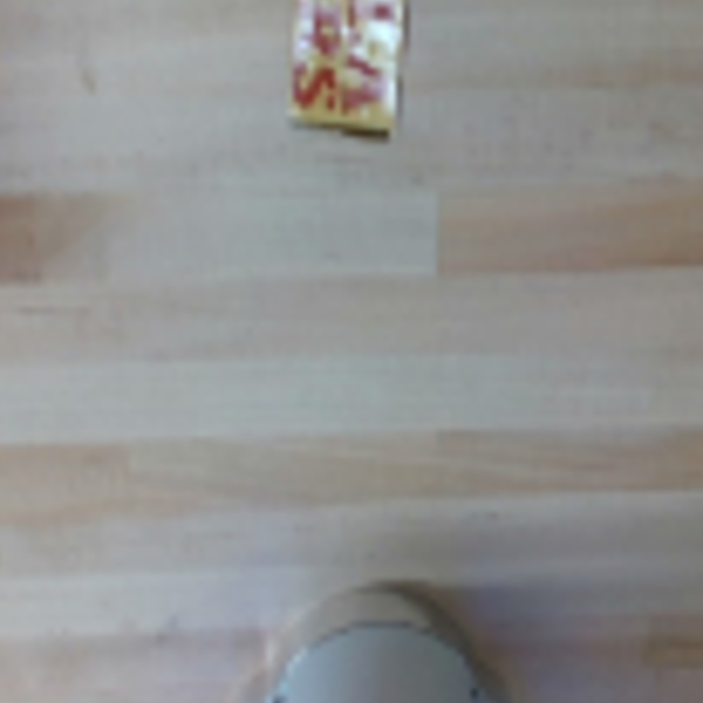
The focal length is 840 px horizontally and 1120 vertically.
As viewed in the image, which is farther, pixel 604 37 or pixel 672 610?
pixel 672 610

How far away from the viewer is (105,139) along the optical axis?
379 mm

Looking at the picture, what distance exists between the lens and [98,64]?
1.203 ft

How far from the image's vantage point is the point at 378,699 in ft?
1.47

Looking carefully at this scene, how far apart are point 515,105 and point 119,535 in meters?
0.27

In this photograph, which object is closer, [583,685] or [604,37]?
[604,37]

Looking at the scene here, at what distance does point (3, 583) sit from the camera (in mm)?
472

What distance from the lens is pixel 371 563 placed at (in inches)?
19.17

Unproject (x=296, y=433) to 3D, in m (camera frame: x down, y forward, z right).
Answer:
(0.033, 0.445, -0.029)

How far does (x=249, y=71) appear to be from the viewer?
0.37m

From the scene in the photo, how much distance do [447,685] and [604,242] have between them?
19.9 centimetres

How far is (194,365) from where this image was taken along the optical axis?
0.42 meters

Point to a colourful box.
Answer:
(351,30)

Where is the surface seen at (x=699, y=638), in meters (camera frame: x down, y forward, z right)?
(0.135, 0.533, 0.219)

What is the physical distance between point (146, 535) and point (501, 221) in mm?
230

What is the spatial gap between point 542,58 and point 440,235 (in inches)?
2.98

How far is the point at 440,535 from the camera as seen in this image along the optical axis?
1.580ft
